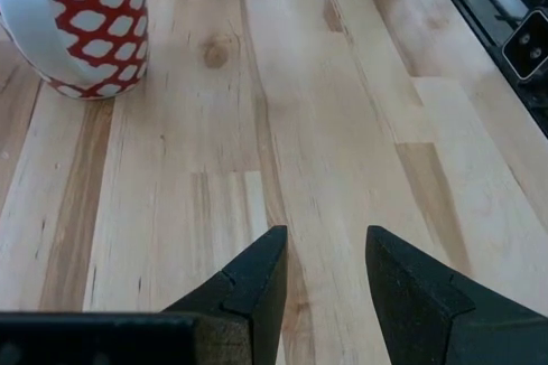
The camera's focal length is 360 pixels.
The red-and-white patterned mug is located 0.165 metres from the end effector's fingertips.
